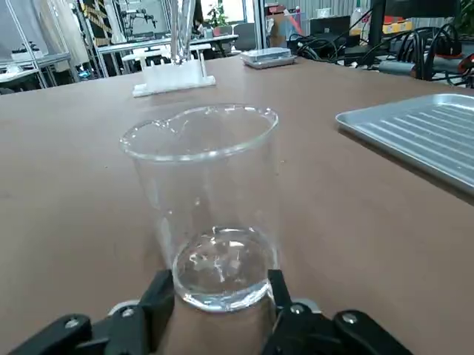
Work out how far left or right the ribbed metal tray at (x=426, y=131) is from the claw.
Maybe 23.0 centimeters right.
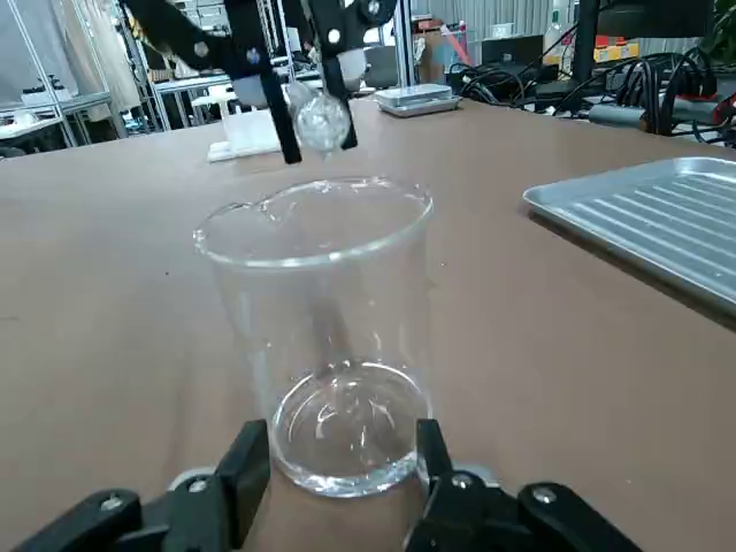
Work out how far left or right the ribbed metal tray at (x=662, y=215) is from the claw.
Maybe 23.1 centimeters right.
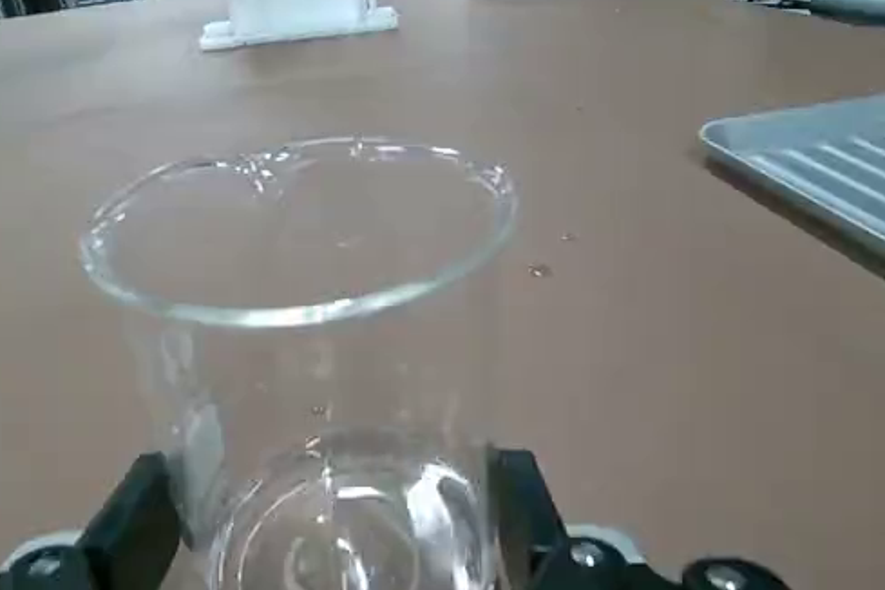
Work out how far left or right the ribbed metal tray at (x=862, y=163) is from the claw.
Maybe 24.3 centimeters right.
